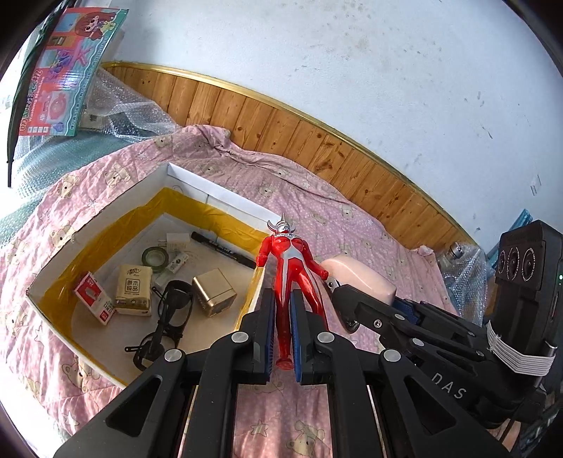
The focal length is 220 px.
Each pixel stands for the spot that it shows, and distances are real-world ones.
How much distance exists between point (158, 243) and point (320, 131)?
54.6cm

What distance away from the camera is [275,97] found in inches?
21.90

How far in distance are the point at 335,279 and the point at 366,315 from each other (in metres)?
0.038

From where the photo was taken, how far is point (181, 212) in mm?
376

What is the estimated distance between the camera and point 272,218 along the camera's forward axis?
347mm

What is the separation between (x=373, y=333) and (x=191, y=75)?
2.973ft

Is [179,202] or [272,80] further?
[272,80]

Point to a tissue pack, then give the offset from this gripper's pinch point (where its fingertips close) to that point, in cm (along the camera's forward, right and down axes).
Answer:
(134,289), offset (11.8, -20.8, 3.7)

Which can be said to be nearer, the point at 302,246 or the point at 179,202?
the point at 302,246

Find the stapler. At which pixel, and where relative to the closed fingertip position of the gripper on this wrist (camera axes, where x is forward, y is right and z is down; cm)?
(355, 278), offset (1.0, 5.1, -0.8)

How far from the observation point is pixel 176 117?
616 mm

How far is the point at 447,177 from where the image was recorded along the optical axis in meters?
0.597

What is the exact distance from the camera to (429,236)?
2.481ft

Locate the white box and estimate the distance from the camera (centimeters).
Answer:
[218,197], 33.8 centimeters

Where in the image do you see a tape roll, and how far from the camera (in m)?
[153, 255], 0.319 m

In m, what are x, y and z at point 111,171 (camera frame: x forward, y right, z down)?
(0.360, -0.384, -0.152)

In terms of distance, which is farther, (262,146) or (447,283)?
(447,283)

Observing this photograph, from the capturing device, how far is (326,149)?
0.634 metres

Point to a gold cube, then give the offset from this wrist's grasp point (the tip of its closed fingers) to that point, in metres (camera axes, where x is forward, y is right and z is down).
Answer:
(214, 292), offset (0.157, -0.094, 0.040)

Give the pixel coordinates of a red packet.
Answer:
(95, 299)

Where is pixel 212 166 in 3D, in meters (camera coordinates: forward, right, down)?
(0.569, -0.196, -0.204)

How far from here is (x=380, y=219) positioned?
2.479ft

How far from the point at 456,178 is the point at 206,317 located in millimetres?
890
